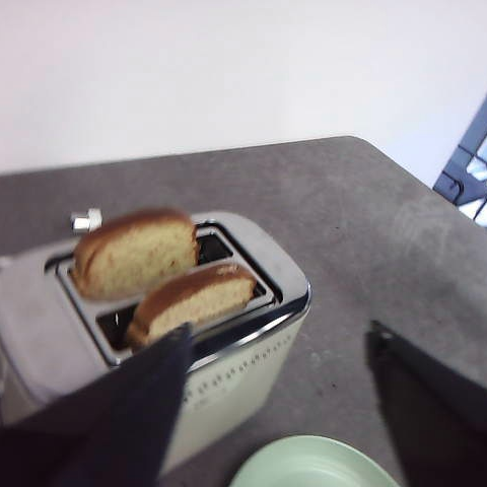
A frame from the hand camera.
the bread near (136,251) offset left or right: left: 12 centimeters
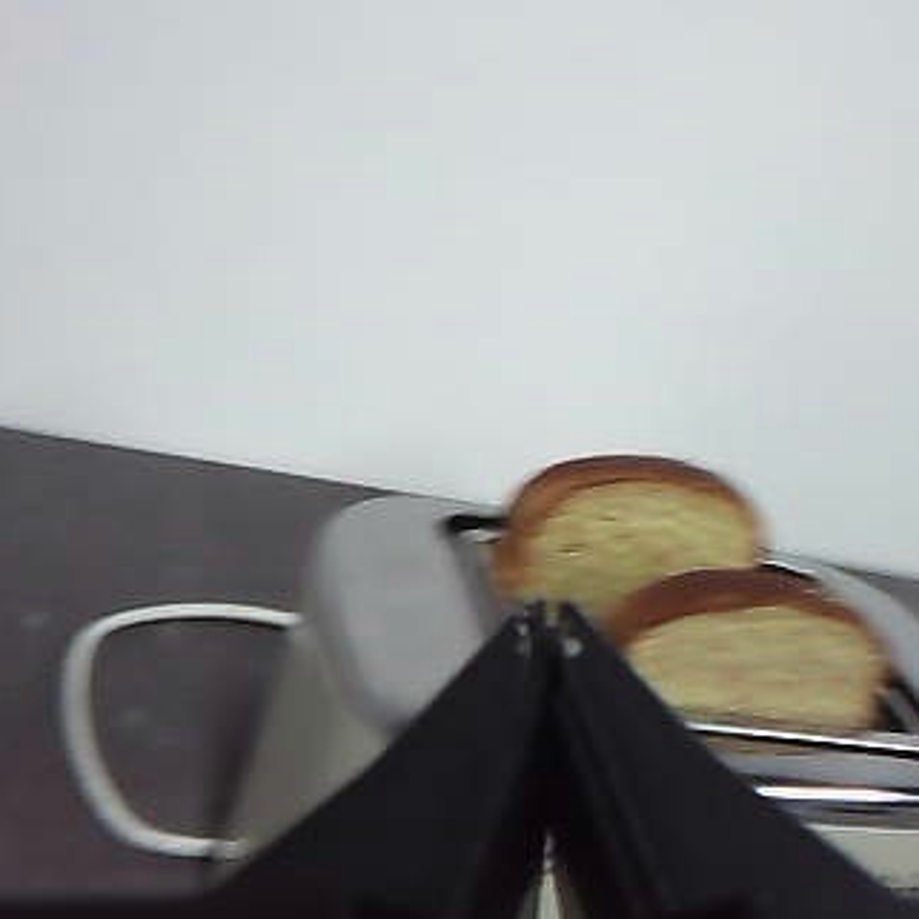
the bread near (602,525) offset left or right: right: 2 centimeters
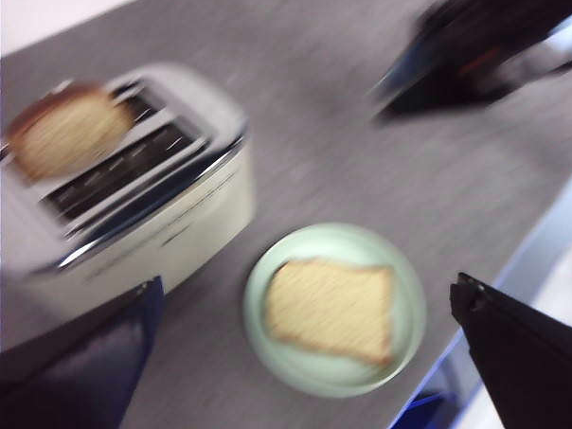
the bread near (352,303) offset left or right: right: 5 centimeters
